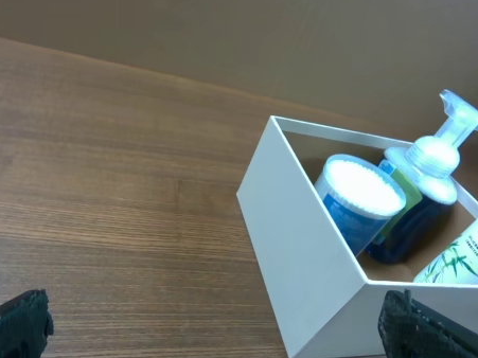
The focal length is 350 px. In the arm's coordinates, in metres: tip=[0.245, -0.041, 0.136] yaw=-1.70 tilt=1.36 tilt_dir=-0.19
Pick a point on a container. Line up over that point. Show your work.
Container: at (302, 249)
Going straight down, the gripper lands: below the picture
Gap right in the picture ≈ 0.091 m
Gap up in the picture ≈ 0.115 m
Picture right, in the arm's axes = (cos(yaw), sin(yaw)) = (cos(-1.70), sin(-1.70)) = (-0.129, -0.992)
Picture up, in the arm's axes = (-sin(yaw), cos(yaw)) = (0.992, -0.129)
Move = gap right * picture right + gap up * picture up = 0.091 * (-0.129, -0.992) + 0.115 * (0.992, -0.129) = (0.102, -0.105) m
Target = tip + move = (0.245, -0.041) + (0.102, -0.105) = (0.347, -0.146) m
Distance to move = sqrt(0.102^2 + (-0.105)^2) = 0.146 m
Lined up already (within 0.02 m)? 0.146 >= 0.02, so no
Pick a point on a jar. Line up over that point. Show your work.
Jar: at (359, 201)
Going straight down, the gripper lands: below the picture
Gap right in the picture ≈ 0.151 m
Gap up in the picture ≈ 0.173 m
Picture right, in the arm's axes = (cos(yaw), sin(yaw)) = (cos(-1.70), sin(-1.70)) = (-0.129, -0.992)
Picture up, in the arm's axes = (-sin(yaw), cos(yaw)) = (0.992, -0.129)
Move = gap right * picture right + gap up * picture up = 0.151 * (-0.129, -0.992) + 0.173 * (0.992, -0.129) = (0.152, -0.172) m
Target = tip + move = (0.245, -0.041) + (0.152, -0.172) = (0.397, -0.213) m
Distance to move = sqrt(0.152^2 + (-0.172)^2) = 0.230 m
Lined up already (within 0.02 m)? 0.230 >= 0.02, so no
